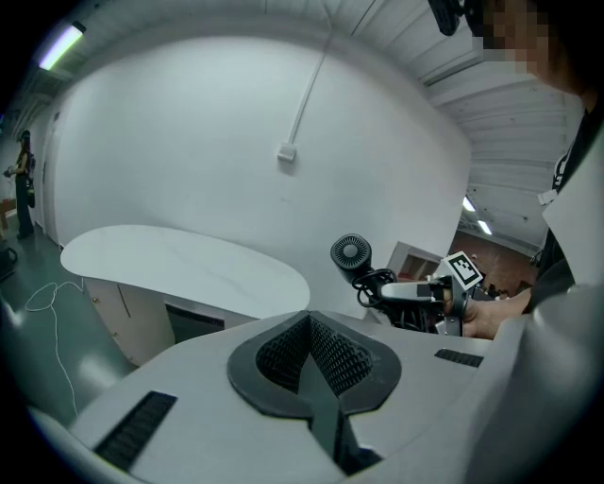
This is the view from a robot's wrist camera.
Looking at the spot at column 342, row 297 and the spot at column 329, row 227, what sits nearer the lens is the spot at column 329, row 227.
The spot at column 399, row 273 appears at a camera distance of 106.0 centimeters.
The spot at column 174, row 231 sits 69.4 centimeters from the camera.
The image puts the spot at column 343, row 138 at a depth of 74.3 centimeters.
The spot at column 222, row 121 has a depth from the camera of 60.8 centimeters.
